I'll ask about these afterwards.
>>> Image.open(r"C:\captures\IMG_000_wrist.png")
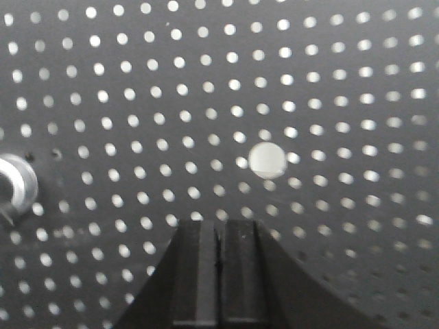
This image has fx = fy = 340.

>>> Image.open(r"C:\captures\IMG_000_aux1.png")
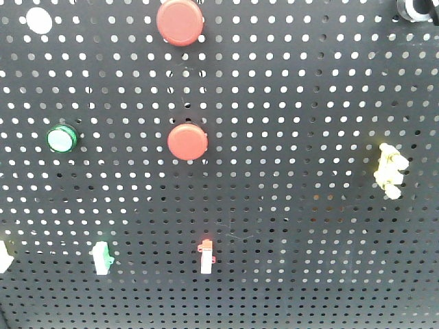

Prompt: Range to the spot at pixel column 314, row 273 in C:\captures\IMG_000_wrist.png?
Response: Roughly 7.6 inches.

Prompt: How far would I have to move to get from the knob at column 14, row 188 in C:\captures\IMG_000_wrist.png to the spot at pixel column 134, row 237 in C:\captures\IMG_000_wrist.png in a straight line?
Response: Estimated: 2.7 inches.

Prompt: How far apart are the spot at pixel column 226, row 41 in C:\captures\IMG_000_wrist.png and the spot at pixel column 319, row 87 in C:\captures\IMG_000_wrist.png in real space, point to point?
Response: roughly 2.3 inches

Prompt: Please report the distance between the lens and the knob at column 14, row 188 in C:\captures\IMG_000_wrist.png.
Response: Its depth is about 7.1 inches.

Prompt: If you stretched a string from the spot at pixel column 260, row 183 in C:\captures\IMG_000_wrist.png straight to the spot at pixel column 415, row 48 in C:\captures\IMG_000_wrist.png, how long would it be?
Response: Around 4.2 inches.

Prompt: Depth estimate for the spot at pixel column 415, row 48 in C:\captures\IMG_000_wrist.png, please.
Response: I'd estimate 7.1 inches.

